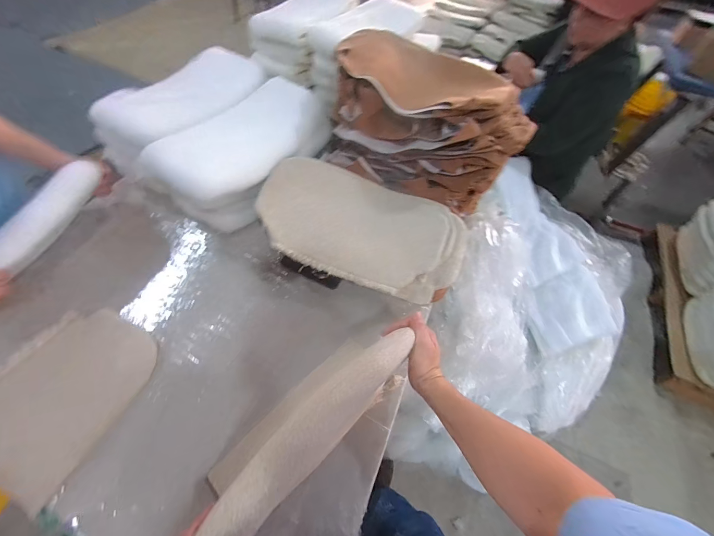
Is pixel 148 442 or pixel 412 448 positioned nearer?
pixel 148 442

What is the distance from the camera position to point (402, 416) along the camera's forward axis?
93.6 cm

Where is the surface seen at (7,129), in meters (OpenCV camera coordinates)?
(-0.834, -0.331, 0.718)

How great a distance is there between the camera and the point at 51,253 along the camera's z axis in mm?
747

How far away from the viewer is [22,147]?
743mm

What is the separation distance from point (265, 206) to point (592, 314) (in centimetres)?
103.6

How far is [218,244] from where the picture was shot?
79.1cm

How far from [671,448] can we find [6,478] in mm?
2074

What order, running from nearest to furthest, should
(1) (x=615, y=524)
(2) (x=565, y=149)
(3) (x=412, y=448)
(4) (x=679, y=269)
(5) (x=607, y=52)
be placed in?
(1) (x=615, y=524)
(3) (x=412, y=448)
(5) (x=607, y=52)
(2) (x=565, y=149)
(4) (x=679, y=269)

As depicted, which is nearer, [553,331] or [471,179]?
[471,179]

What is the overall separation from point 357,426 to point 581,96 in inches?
57.03

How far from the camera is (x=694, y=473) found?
3.905 ft

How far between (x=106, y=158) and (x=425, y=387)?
39.25 inches

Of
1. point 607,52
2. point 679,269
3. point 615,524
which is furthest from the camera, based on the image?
point 679,269

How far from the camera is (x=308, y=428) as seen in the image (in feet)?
1.32

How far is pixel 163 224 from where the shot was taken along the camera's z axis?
82.9cm

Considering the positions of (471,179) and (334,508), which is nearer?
(334,508)

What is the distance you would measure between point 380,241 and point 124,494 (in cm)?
66.6

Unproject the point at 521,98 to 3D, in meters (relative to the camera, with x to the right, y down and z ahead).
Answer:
(0.647, -0.665, 1.182)

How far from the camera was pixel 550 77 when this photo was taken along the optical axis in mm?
1177

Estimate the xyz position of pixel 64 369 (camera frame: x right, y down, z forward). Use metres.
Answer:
(-0.584, 0.204, 0.603)

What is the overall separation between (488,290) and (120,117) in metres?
1.04

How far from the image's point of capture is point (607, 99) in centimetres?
115.9
